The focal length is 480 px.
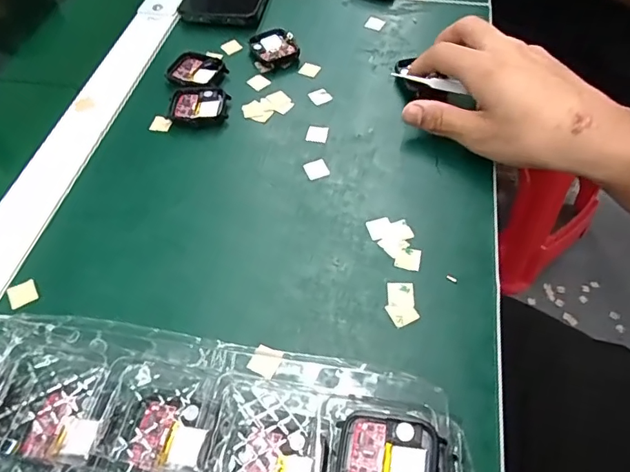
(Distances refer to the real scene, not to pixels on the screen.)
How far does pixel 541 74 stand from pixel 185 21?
0.319 metres

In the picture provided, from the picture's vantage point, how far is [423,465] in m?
0.215

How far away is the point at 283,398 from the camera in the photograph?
24.4 cm

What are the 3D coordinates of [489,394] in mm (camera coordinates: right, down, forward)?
(94, 85, 262)

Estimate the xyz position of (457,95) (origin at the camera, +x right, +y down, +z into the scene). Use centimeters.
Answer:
(10.8, -10.7, 36.1)

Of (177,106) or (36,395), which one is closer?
(36,395)

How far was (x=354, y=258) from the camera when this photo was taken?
0.309m

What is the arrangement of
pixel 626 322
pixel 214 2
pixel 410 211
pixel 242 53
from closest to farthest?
1. pixel 410 211
2. pixel 242 53
3. pixel 214 2
4. pixel 626 322

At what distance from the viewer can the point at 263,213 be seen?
1.089ft

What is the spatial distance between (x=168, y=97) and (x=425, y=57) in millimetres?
206

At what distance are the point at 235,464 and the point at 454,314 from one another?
0.474 feet

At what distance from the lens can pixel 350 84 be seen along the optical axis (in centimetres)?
40.0

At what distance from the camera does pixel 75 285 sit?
1.010ft

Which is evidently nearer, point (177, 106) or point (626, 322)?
point (177, 106)

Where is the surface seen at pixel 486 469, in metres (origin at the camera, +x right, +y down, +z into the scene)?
(0.085, 0.115, 0.241)

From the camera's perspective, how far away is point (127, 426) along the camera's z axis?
237mm

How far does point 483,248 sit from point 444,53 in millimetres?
142

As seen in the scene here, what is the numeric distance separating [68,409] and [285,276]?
13.3cm

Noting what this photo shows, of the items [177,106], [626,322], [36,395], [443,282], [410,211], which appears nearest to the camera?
[36,395]

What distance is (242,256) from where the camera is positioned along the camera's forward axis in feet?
1.030

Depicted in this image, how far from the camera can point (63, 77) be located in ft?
4.208

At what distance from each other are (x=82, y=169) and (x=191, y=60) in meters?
0.131
